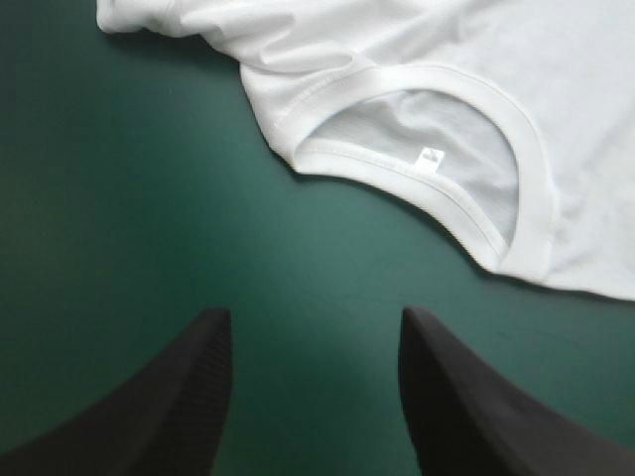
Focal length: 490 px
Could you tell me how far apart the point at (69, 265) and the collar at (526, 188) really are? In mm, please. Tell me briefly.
They're about 299 mm apart.
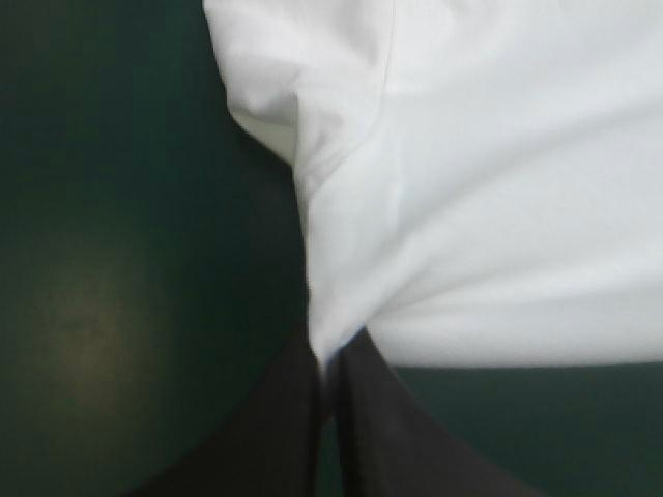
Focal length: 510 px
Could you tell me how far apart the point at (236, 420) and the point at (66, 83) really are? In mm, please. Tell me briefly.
They're about 193 mm apart.
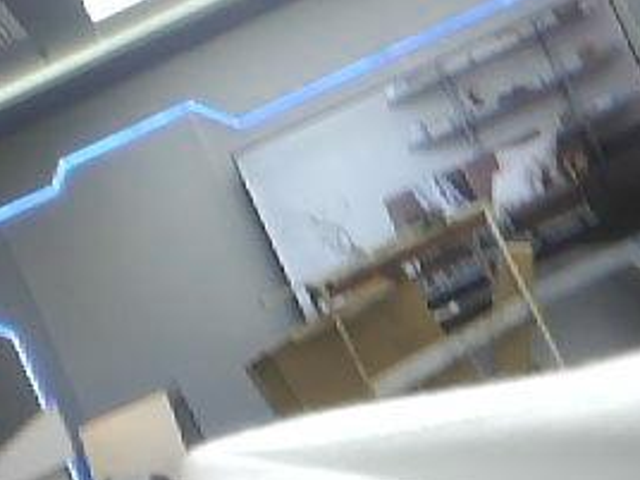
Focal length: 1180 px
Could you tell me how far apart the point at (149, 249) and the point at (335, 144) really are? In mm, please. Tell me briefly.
They're about 931 mm apart.
